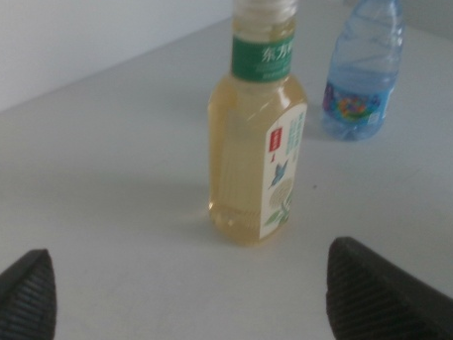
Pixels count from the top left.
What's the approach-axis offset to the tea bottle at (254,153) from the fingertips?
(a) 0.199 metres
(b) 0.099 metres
(a)
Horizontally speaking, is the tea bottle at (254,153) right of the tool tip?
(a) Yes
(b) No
(a)
